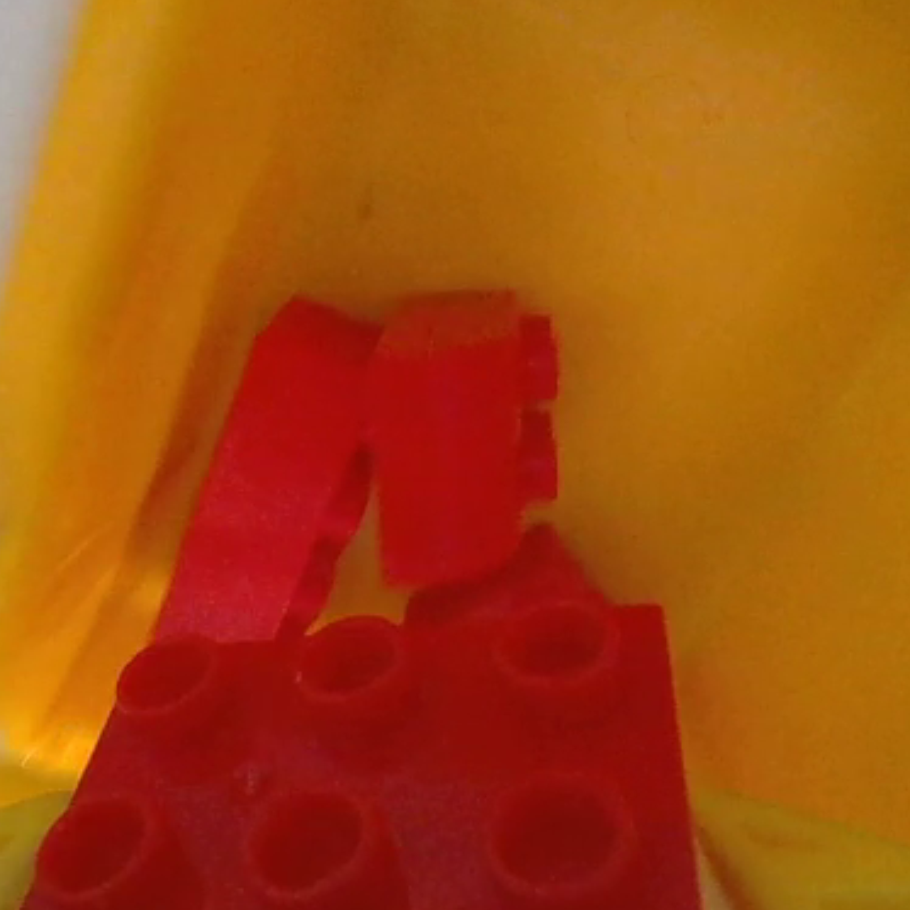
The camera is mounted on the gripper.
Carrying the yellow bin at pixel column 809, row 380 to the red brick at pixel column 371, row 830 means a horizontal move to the left in the frame.
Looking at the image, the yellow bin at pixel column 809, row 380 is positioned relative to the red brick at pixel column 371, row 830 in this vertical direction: up.
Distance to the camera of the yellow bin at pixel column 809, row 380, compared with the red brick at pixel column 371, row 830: farther.
